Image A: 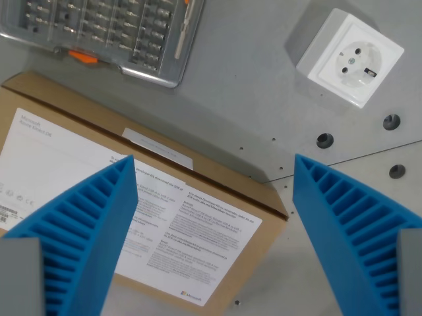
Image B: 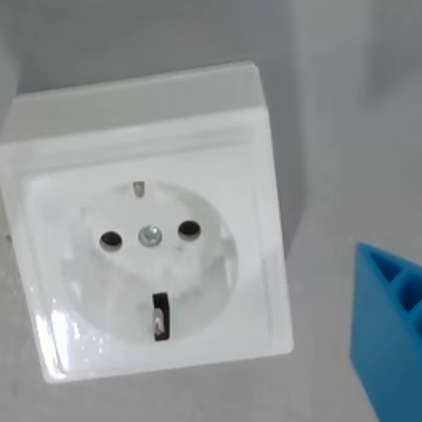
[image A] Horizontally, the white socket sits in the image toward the right.
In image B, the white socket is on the left.
